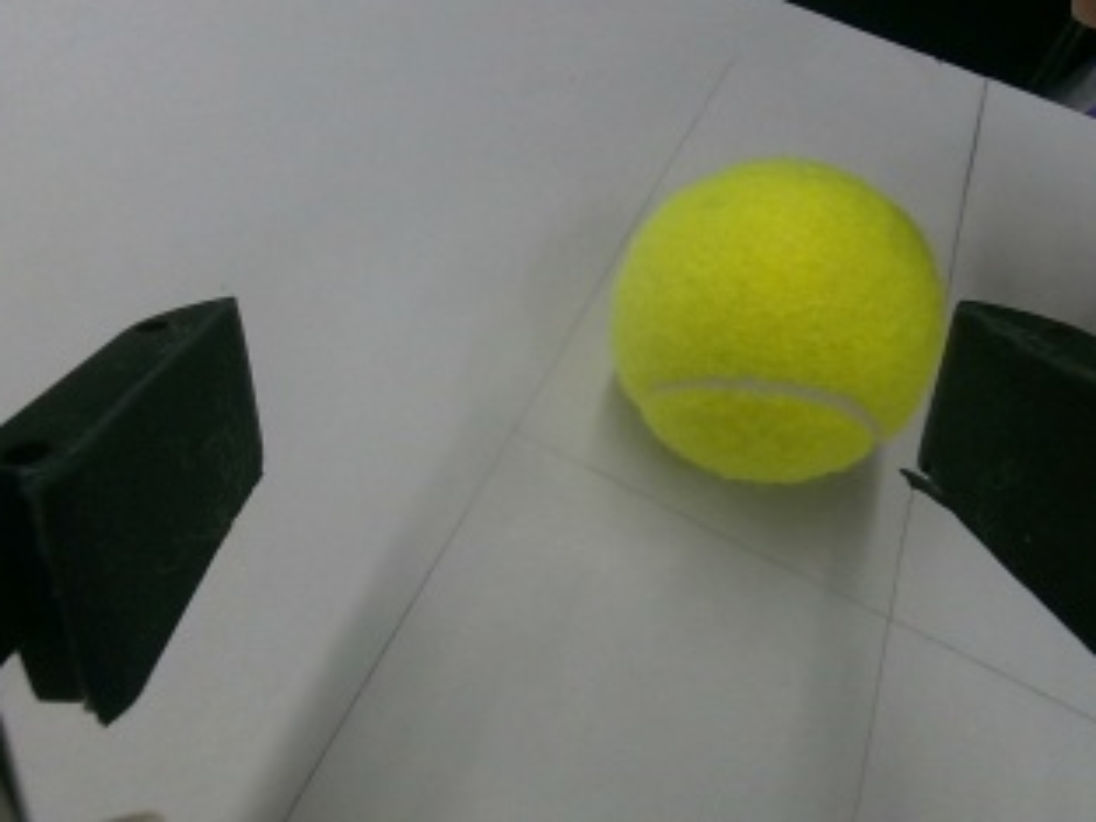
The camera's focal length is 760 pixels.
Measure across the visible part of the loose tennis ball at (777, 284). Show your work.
Actual size ~ 6.3 cm
Opposite edges: (777, 159), (777, 480)
Size in the image = 480 - 159 = 321 px
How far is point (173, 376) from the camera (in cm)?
7.6
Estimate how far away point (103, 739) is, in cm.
12.8
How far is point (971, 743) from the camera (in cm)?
15.3
